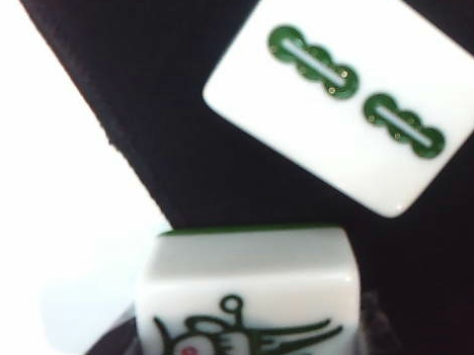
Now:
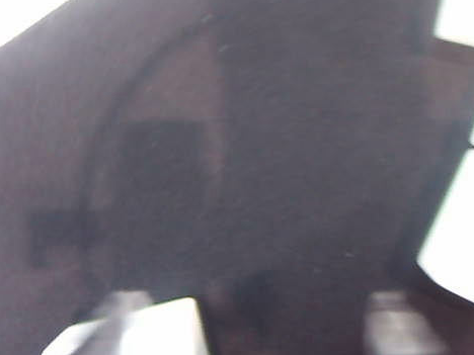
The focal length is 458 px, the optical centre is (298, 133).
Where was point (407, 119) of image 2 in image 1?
out of view
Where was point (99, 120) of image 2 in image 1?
out of view
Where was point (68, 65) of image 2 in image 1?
out of view
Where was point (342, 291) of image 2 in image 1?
out of view
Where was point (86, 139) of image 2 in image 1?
out of view
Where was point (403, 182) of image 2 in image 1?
out of view
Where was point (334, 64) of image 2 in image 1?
out of view
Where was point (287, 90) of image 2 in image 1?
out of view
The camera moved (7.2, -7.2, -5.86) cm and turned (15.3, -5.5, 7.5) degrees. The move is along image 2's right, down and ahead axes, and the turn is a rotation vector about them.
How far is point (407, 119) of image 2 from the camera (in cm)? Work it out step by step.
In image 1: out of view, so can't triangulate
Estimated depth ≈ 15.7 cm
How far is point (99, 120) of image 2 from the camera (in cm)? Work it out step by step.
In image 1: out of view, so can't triangulate
Estimated depth ≈ 15.6 cm
